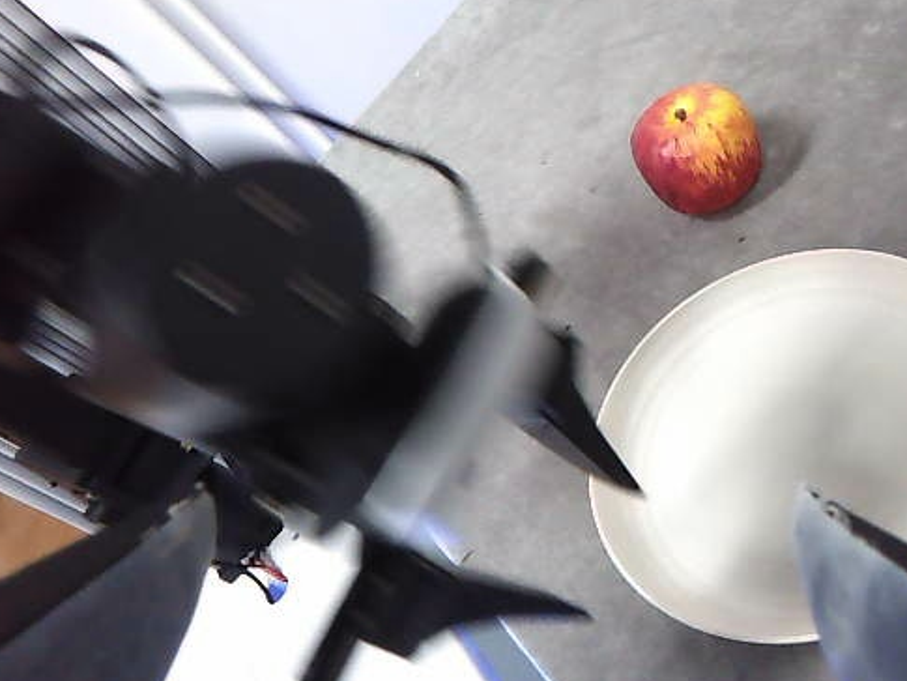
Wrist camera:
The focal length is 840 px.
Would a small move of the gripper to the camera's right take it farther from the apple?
no
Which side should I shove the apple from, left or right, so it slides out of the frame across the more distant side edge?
right
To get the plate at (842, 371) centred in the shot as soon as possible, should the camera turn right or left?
right
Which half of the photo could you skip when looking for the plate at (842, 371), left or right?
left
